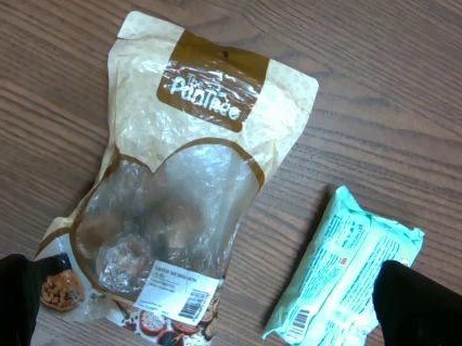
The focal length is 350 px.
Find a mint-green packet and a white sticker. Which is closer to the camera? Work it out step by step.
Mint-green packet: at (324, 315), depth: about 26.2 cm
White sticker: at (177, 292), depth: about 23.6 cm
Depths: 23.6 < 26.2
Answer: white sticker
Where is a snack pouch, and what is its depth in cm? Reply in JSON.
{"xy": [210, 105], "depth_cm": 25.2}
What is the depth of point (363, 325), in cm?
26.4
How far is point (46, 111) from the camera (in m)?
0.265
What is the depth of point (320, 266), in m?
0.256
